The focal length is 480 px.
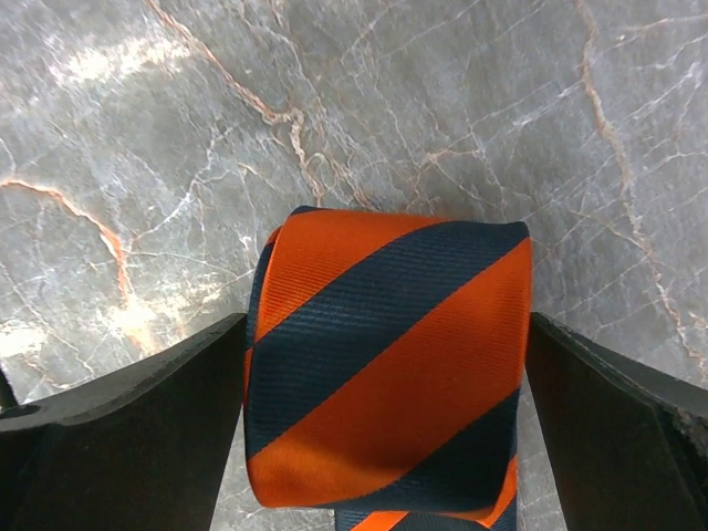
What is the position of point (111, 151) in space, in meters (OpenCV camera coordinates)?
(-0.070, -0.033, 0.144)

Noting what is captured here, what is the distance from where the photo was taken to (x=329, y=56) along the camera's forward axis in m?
0.14

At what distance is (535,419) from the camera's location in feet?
0.56

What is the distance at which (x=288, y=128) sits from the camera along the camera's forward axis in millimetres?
142

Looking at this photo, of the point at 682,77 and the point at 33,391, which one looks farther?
the point at 33,391

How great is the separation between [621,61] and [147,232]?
15.2 centimetres

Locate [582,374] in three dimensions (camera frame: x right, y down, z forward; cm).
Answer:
(5.0, 2.4, 10.0)

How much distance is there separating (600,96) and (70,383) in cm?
19.2

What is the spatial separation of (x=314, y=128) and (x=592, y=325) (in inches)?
4.47

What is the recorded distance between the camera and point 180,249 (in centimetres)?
15.1

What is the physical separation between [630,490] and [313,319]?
69 mm

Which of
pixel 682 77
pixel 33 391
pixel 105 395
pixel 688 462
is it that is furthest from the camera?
pixel 33 391

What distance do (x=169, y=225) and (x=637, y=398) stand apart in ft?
0.43

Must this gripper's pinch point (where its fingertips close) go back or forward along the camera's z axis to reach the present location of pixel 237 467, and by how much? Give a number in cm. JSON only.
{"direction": "forward", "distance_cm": 2.3}

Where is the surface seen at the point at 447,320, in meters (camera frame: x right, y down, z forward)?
(0.021, 0.012, 0.106)

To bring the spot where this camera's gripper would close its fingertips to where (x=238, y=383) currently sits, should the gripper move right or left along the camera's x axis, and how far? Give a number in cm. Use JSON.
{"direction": "left", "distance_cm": 4.3}

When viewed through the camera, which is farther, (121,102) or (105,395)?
(121,102)

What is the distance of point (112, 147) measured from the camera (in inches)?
5.64

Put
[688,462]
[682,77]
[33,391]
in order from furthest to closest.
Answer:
[33,391] → [682,77] → [688,462]

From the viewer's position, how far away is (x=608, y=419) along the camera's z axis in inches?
3.45

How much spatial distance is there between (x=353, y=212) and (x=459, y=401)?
5.4cm

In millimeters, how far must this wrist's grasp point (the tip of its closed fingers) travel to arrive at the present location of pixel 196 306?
61

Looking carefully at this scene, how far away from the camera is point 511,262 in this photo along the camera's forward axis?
0.11 m

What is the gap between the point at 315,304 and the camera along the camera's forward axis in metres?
0.11

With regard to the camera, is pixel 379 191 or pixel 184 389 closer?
pixel 184 389

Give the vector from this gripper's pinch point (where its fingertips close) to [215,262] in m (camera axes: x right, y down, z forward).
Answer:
(-0.053, -0.018, 0.004)

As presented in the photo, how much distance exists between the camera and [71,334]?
0.16 metres
